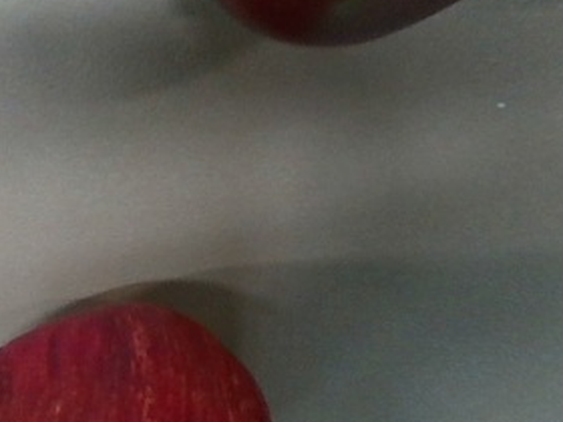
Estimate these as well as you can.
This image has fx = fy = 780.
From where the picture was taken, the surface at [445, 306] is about 17.3 cm away.
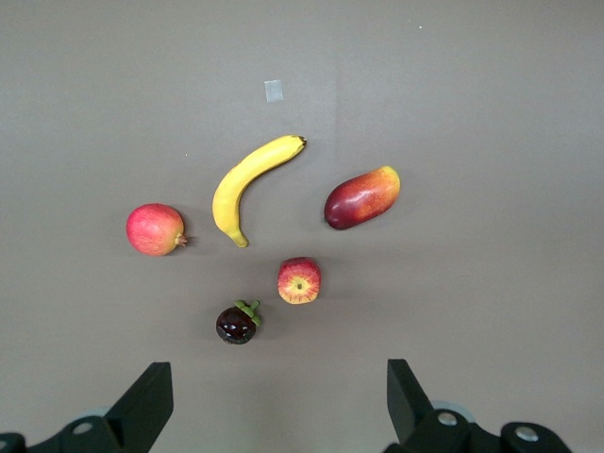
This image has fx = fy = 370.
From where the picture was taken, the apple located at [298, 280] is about 52.3 cm away.
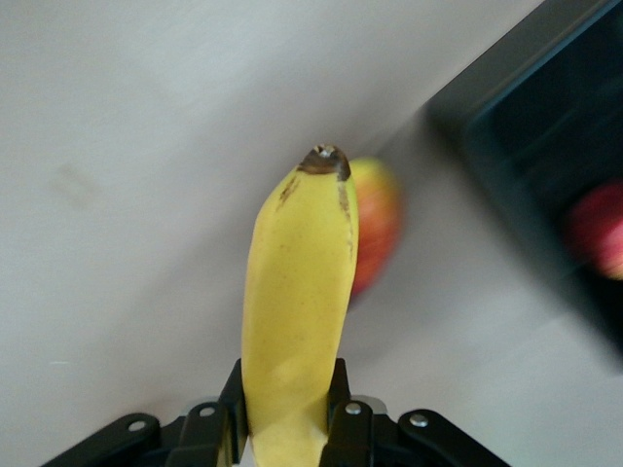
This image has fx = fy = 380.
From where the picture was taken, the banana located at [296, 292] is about 12.9 cm away.
